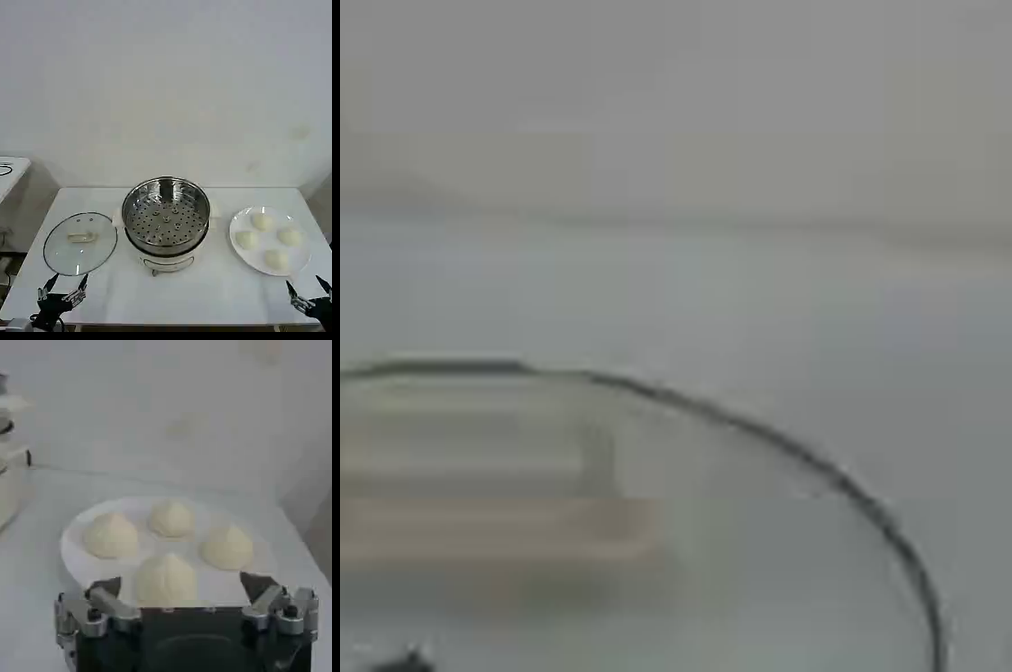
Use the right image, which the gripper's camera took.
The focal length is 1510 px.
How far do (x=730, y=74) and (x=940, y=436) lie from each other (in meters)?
0.219

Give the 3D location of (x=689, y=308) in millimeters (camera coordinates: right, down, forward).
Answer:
(6, -12, 641)

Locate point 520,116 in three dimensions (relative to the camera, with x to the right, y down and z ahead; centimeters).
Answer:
(-7.3, -10.2, 70.3)

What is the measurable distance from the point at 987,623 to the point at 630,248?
29.2cm

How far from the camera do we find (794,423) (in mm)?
561

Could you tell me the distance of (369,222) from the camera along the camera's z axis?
713 millimetres

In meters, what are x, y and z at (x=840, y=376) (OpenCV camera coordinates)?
(0.064, 0.016, 0.593)

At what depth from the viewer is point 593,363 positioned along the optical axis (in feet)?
1.949

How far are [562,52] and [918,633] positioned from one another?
346mm

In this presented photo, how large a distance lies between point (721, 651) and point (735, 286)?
10.13 inches

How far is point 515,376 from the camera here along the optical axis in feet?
1.890

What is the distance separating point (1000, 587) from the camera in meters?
0.473

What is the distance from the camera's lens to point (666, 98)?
697mm

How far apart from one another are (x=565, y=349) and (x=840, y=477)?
0.137m

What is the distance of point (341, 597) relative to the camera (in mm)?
446

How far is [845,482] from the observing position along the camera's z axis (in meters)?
0.517

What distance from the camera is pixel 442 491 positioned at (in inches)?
16.51
